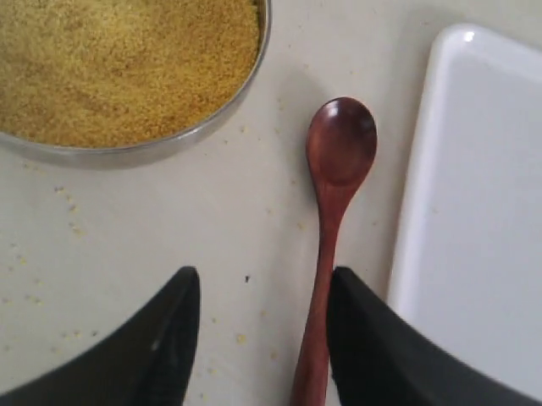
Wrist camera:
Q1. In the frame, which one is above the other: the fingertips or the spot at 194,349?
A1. The fingertips.

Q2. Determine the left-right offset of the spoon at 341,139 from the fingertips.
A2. Right: 4.2 centimeters.

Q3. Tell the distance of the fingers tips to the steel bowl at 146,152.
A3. 7.4 centimeters.

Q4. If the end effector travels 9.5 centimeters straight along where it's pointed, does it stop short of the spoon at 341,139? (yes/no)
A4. Yes.

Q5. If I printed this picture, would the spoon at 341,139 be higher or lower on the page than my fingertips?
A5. Higher.

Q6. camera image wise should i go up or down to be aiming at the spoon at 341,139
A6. Up.

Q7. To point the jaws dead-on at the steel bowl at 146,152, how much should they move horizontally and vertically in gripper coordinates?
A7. Left: 4.5 centimeters, up: 2.9 centimeters.

